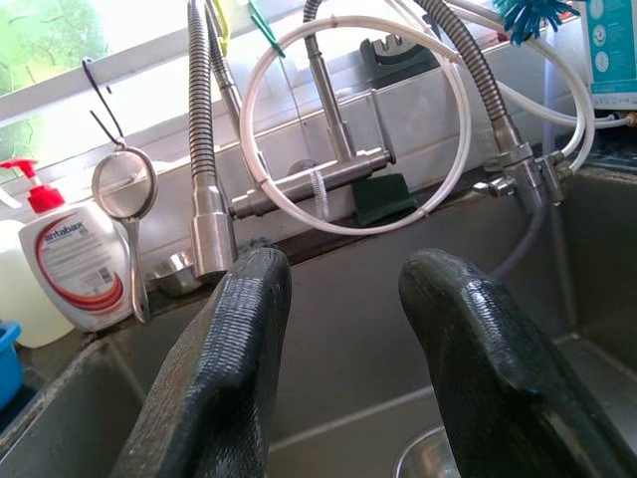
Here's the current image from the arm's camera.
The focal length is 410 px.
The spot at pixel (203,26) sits 27cm from the camera.
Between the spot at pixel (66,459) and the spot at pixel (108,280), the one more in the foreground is the spot at pixel (66,459).
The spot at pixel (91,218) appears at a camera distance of 41cm.
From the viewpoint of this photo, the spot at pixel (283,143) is 45cm away.
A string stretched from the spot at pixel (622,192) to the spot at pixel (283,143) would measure 33cm.
